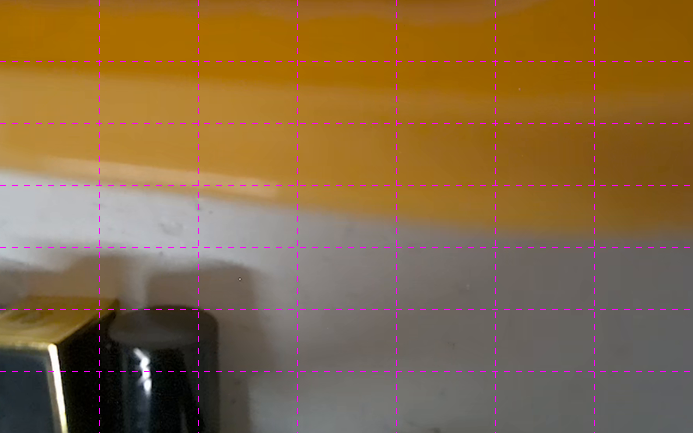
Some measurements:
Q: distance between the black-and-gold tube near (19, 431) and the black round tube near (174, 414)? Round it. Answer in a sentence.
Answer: In the real scene, the black-and-gold tube near (19, 431) and the black round tube near (174, 414) are separated by 3 centimetres, point to point.
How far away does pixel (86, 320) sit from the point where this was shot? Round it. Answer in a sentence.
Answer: From the viewpoint of this photo, pixel (86, 320) is 9 centimetres away.
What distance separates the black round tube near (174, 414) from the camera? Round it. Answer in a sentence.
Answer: The black round tube near (174, 414) appears at a camera distance of 8 centimetres.
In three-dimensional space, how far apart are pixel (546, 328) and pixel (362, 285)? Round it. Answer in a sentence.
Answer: A string stretched from pixel (546, 328) to pixel (362, 285) would measure 3 centimetres.
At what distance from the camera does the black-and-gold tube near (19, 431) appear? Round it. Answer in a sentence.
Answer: From where the picture was taken, the black-and-gold tube near (19, 431) is about 8 centimetres away.
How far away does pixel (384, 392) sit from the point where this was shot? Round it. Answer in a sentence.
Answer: In camera coordinates, pixel (384, 392) has a depth of 10 centimetres.
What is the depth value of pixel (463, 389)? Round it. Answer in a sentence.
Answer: In camera coordinates, pixel (463, 389) has a depth of 10 centimetres.
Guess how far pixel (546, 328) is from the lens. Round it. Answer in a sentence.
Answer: Seen from the camera, pixel (546, 328) lies at a depth of 10 centimetres.
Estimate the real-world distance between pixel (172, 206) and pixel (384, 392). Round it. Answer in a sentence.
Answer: The estimated distance from pixel (384, 392) to pixel (172, 206) is 5 centimetres.
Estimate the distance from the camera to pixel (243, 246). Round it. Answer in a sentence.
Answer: The z-distance from the camera to pixel (243, 246) is 10 centimetres.
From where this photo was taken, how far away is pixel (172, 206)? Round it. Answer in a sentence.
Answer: The depth at pixel (172, 206) is 10 centimetres.
